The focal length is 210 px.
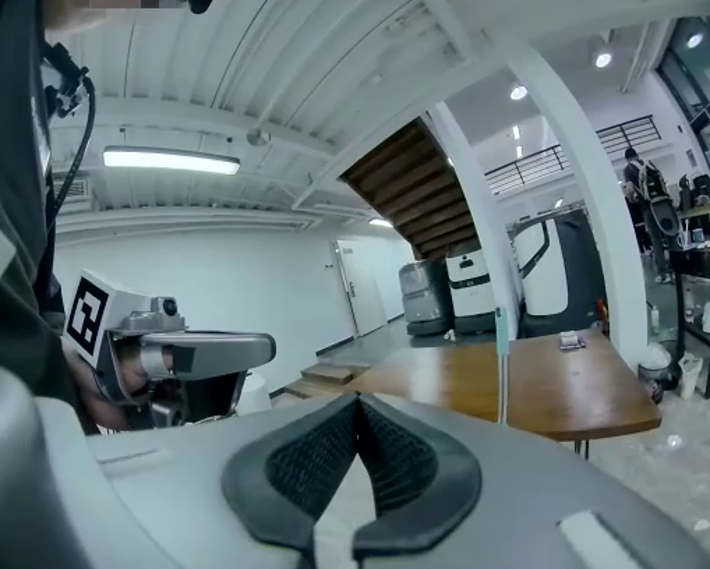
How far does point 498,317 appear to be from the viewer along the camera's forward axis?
36.6cm

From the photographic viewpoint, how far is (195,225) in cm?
235.0

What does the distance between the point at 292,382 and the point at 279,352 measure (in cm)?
50.6

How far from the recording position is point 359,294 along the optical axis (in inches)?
169.76

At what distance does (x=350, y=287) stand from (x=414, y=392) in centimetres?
355.4

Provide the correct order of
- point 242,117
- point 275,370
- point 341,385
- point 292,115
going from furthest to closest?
point 275,370, point 341,385, point 292,115, point 242,117

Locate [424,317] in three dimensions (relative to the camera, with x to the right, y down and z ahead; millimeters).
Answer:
(985, 462, 2868)

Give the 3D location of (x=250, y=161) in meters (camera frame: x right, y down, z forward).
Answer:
(-1.193, -1.405, 2.079)

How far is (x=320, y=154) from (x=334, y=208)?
131.5cm

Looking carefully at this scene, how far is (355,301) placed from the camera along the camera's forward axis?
13.722 feet

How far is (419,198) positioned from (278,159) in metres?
1.92

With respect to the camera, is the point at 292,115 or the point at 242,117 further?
the point at 292,115

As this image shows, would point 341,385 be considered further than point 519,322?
Yes

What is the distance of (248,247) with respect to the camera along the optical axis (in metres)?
2.97

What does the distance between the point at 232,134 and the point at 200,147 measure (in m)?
0.49

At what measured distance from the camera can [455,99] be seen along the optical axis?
145.82 inches

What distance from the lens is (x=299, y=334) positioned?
3.24 m

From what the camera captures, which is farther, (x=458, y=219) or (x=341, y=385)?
(x=458, y=219)

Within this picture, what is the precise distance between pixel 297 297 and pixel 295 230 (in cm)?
119.6

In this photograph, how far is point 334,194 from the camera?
3.23m

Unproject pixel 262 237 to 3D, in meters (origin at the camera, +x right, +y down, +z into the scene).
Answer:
(-1.456, -0.741, 3.162)

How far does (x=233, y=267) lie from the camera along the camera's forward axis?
9.040ft

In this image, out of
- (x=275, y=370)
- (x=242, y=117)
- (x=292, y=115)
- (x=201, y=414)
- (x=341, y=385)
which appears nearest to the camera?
(x=201, y=414)
